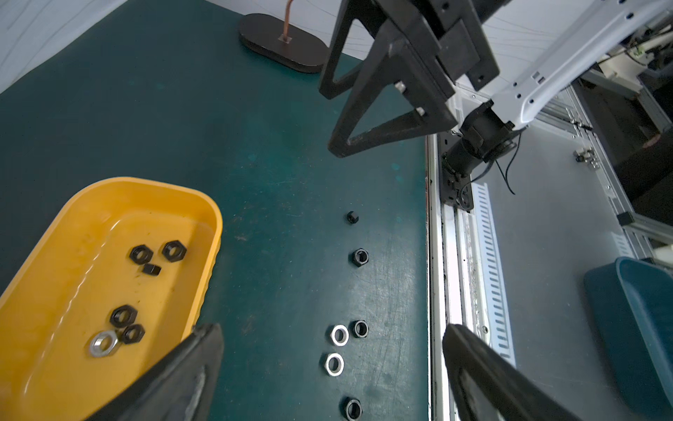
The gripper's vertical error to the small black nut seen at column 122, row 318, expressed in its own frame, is 6 in down.
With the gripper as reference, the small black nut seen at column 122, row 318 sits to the left.
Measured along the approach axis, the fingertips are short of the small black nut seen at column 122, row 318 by 5 in.
